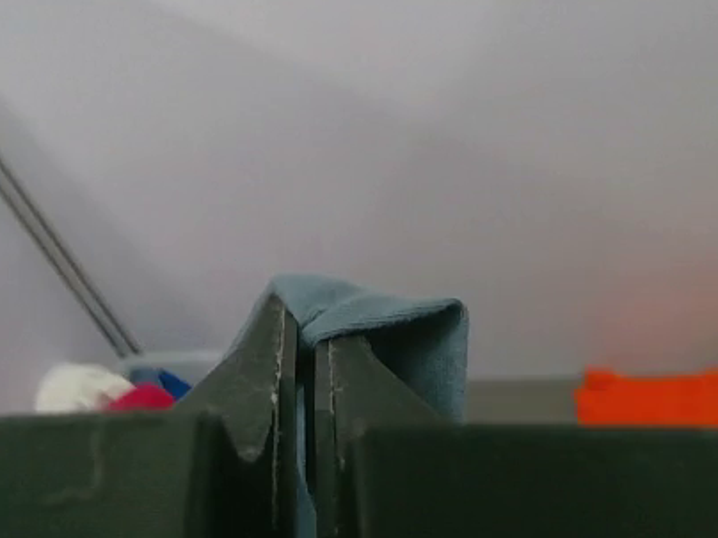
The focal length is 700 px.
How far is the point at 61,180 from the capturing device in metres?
0.954

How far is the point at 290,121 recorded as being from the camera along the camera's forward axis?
772 mm

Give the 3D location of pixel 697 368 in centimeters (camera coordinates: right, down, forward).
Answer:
(38.5, 11.3, 81.5)

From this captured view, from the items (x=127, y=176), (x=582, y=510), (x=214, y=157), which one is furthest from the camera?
(x=127, y=176)

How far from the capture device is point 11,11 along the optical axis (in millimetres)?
792

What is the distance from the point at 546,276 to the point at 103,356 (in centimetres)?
72.3

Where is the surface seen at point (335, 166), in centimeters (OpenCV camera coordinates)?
(-2.8, -11.8, 79.2)

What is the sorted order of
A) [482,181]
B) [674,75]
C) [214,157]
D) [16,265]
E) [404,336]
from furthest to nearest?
[16,265], [214,157], [482,181], [674,75], [404,336]

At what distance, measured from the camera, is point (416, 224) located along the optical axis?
80.9 centimetres

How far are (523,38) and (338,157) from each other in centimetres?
24.5

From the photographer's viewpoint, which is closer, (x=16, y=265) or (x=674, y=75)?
(x=674, y=75)

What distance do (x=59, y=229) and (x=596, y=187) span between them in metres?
0.761

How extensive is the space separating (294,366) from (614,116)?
623 millimetres

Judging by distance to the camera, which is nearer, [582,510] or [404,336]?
[582,510]

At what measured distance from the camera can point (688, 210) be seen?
0.692 meters

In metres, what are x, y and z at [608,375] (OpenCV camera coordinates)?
(0.293, 0.125, 0.840)

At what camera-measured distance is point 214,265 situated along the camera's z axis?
0.968 m

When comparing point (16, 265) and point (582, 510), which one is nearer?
point (582, 510)

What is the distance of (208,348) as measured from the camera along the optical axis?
1099 mm

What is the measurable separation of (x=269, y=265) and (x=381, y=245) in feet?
0.563

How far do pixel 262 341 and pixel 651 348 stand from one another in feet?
2.603

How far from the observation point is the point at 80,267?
1.069 metres

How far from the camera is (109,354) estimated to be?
1.139m
